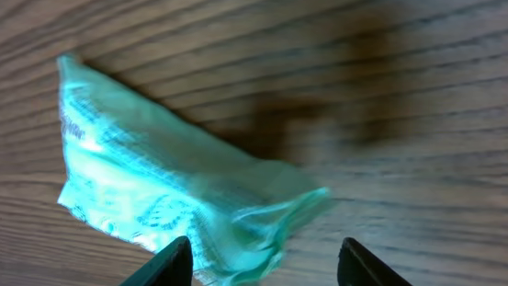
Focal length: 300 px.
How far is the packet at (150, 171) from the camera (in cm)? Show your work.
True size ~ 10.7 cm
Endpoints: (60, 119), (283, 249)
Apparent size = sqrt((283 - 60)**2 + (249 - 119)**2) = 258 px
Depth = focal length * true size / apparent size = 300 * 10.7 / 258 = 12.4 cm
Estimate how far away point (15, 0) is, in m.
0.132
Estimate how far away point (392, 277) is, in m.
0.067
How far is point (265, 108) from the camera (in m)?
0.120
